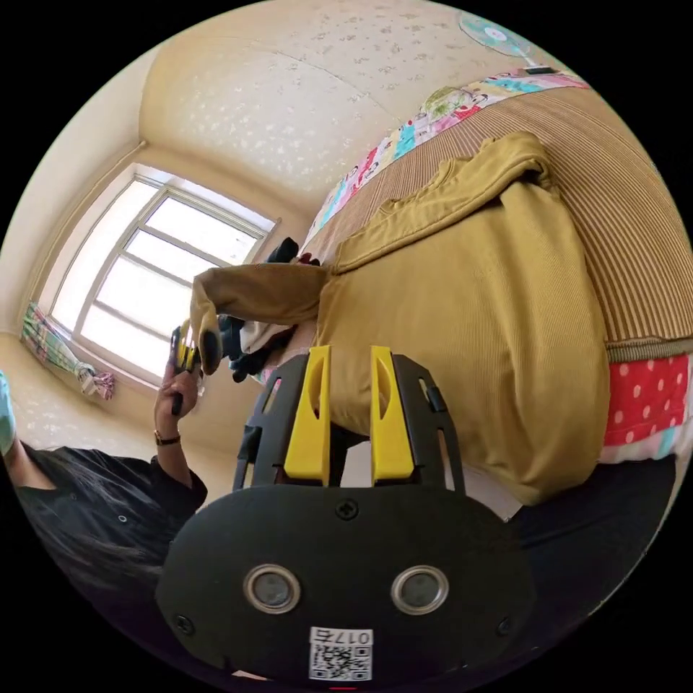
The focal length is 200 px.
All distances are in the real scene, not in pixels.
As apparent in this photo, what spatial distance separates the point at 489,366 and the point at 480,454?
0.067 metres

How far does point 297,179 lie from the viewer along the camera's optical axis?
1286 millimetres

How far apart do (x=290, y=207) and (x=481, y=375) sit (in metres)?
2.077

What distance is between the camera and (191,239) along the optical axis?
1272mm

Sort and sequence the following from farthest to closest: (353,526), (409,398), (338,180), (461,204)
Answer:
1. (338,180)
2. (461,204)
3. (409,398)
4. (353,526)

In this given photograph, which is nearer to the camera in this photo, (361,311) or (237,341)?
(361,311)

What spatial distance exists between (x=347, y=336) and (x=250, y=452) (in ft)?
0.834

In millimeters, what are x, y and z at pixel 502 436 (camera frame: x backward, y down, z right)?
(-108, 57, 110)

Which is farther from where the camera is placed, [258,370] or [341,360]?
[258,370]

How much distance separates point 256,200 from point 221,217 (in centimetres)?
35.4

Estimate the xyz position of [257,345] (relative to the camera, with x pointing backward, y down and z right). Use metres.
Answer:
(-0.598, -0.027, -0.274)

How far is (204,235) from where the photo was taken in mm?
1337

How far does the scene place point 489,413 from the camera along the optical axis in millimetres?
118

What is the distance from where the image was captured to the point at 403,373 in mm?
95

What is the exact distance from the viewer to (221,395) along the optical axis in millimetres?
1438

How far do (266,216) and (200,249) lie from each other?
2.097ft

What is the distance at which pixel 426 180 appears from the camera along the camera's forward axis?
324mm

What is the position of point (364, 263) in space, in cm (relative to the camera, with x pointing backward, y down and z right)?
(-34.2, -16.4, 3.7)

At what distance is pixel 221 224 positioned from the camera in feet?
4.616

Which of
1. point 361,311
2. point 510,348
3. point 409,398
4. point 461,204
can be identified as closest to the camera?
point 409,398

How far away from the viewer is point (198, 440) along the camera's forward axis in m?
1.296

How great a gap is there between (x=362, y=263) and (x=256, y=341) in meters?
0.407
